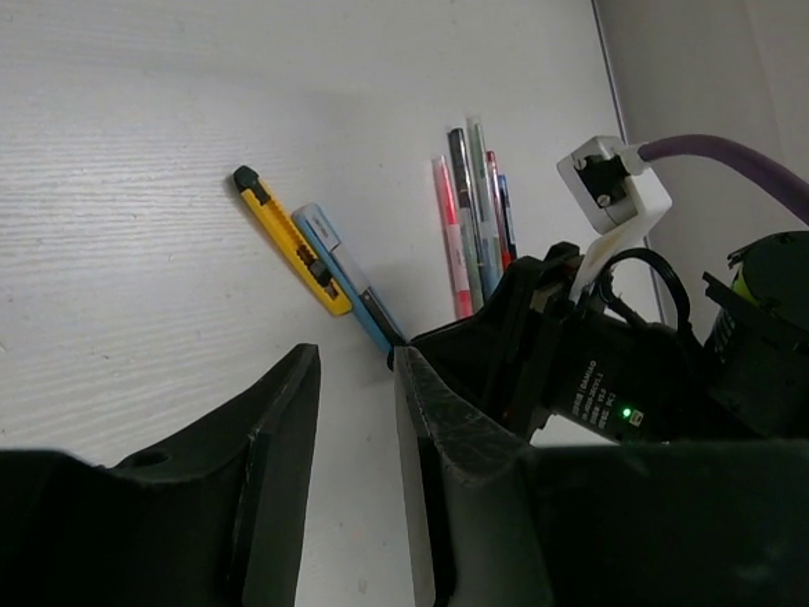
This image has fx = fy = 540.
In image pixels, stepping by dx = x of the pink highlighter pen at pixel [441, 170] minus x of the blue pen at pixel [309, 219] moves you which way, right or left?
=> Right
If a robot told to pick up whichever of the pink highlighter pen at pixel [441, 170] or the yellow cutter is on the left grabbed the wrong one, which did it grab?
=> The pink highlighter pen
In the camera's view, would moving the gripper a little to the right bring it sideways nearer to the yellow cutter?
=> No
